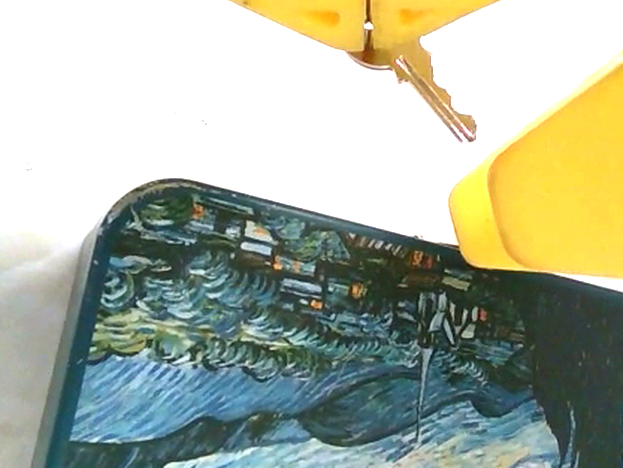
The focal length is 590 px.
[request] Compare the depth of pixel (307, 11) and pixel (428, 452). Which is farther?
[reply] pixel (428, 452)
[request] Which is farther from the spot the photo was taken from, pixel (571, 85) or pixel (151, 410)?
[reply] pixel (571, 85)
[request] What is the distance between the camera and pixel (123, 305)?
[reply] 10.9 cm
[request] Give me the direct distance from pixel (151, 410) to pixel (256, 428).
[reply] 2.1 cm
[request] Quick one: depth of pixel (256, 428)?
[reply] 11.7 cm
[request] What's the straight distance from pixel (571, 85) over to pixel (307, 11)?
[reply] 22.8 cm
